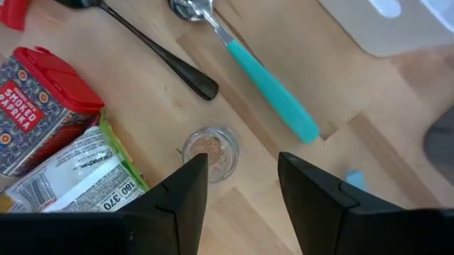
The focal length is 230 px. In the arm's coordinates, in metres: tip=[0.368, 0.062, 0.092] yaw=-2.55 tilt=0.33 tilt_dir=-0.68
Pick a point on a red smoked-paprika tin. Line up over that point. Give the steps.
Red smoked-paprika tin: pixel (39, 106)
Where the gripper would land: (248, 142)
Gap right in the picture ≈ -0.154 m
Gap up in the picture ≈ 0.030 m
Picture right, in the arm's axes = (cos(yaw), sin(yaw)) = (cos(-2.55), sin(-2.55)) = (-0.830, -0.558)
Picture up, in the arm's axes = (-sin(yaw), cos(yaw)) = (0.558, -0.830)
Move = gap right · picture right + gap up · picture up = -0.154 · (-0.830, -0.558) + 0.030 · (0.558, -0.830) = (0.145, 0.061) m
Goal = tip + move = (0.368, 0.062) + (0.145, 0.061) = (0.513, 0.123) m
Distance to move = √(0.145² + 0.061²) = 0.157 m
Lined up to begin with (within 0.02 m)? 0.157 ≥ 0.02, so no
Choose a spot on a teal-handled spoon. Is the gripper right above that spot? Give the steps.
Teal-handled spoon: pixel (273, 93)
Where the gripper would land: (248, 142)
Gap right in the picture ≈ 0.021 m
Gap up in the picture ≈ 0.044 m
Picture right, in the arm's axes = (cos(yaw), sin(yaw)) = (cos(-2.55), sin(-2.55)) = (-0.830, -0.558)
Picture up, in the arm's axes = (-sin(yaw), cos(yaw)) = (0.558, -0.830)
Move = gap right · picture right + gap up · picture up = 0.021 · (-0.830, -0.558) + 0.044 · (0.558, -0.830) = (0.007, -0.048) m
Goal = tip + move = (0.368, 0.062) + (0.007, -0.048) = (0.375, 0.014) m
Distance to move = √(0.007² + (-0.048)²) = 0.049 m
Lined up (within 0.02 m)? 0.049 ≥ 0.02, so no
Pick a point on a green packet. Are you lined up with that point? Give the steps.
Green packet: pixel (86, 180)
Where the gripper would land: (248, 142)
Gap right in the picture ≈ -0.122 m
Gap up in the picture ≈ -0.025 m
Picture right, in the arm's axes = (cos(yaw), sin(yaw)) = (cos(-2.55), sin(-2.55)) = (-0.830, -0.558)
Picture up, in the arm's axes = (-sin(yaw), cos(yaw)) = (0.558, -0.830)
Move = gap right · picture right + gap up · picture up = -0.122 · (-0.830, -0.558) + (-0.025) · (0.558, -0.830) = (0.087, 0.089) m
Goal = tip + move = (0.368, 0.062) + (0.087, 0.089) = (0.455, 0.151) m
Distance to move = √(0.087² + 0.089²) = 0.124 m
Lined up (within 0.02 m)? 0.124 ≥ 0.02, so no
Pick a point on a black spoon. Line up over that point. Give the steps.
Black spoon: pixel (162, 54)
Where the gripper would land: (248, 142)
Gap right in the picture ≈ -0.077 m
Gap up in the picture ≈ 0.078 m
Picture right, in the arm's axes = (cos(yaw), sin(yaw)) = (cos(-2.55), sin(-2.55)) = (-0.830, -0.558)
Picture up, in the arm's axes = (-sin(yaw), cos(yaw)) = (0.558, -0.830)
Move = gap right · picture right + gap up · picture up = -0.077 · (-0.830, -0.558) + 0.078 · (0.558, -0.830) = (0.107, -0.022) m
Goal = tip + move = (0.368, 0.062) + (0.107, -0.022) = (0.475, 0.040) m
Distance to move = √(0.107² + (-0.022)²) = 0.109 m
Lined up to begin with (within 0.02 m)? 0.109 ≥ 0.02, so no
